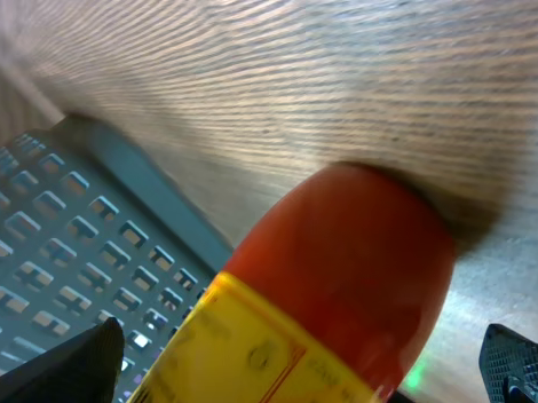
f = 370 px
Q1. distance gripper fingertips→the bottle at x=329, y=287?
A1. 0.8 inches

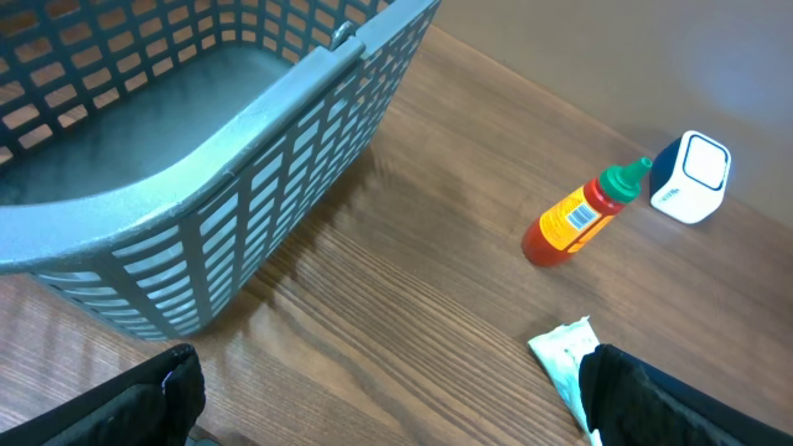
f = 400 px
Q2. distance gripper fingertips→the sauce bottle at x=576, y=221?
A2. 15.7 inches

